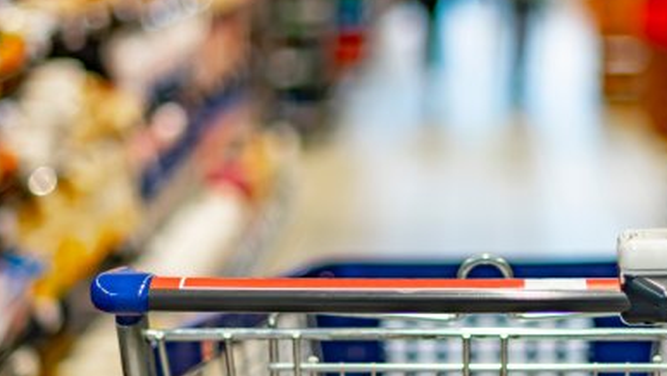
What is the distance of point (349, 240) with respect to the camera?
6.80m

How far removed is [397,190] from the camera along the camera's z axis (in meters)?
7.84

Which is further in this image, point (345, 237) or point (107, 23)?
point (345, 237)

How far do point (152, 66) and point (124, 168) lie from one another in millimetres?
679

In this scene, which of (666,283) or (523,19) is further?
(523,19)

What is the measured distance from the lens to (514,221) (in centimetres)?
706

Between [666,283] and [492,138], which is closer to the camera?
[666,283]

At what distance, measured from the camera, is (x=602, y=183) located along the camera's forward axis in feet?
25.8

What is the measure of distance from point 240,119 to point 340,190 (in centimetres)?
67

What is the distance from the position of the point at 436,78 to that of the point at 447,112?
2.01 metres

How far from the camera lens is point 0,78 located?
3.76m

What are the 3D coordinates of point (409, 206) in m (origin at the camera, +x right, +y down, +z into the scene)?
(0.40, 0.09, 7.45)

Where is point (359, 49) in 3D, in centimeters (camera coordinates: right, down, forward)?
(21, -110, 1133)

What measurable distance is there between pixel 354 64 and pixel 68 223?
7.55 m

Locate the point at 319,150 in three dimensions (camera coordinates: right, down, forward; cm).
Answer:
(-9, -24, 910)

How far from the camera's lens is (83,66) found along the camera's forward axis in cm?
466

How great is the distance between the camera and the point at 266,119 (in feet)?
29.5

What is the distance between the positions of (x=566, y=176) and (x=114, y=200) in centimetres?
400

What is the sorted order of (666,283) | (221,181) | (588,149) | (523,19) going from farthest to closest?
(523,19), (588,149), (221,181), (666,283)

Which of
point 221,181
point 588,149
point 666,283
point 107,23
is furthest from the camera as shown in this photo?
point 588,149

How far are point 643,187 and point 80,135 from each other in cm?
421

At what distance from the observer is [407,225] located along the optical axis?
277 inches

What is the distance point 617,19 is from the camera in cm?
1009
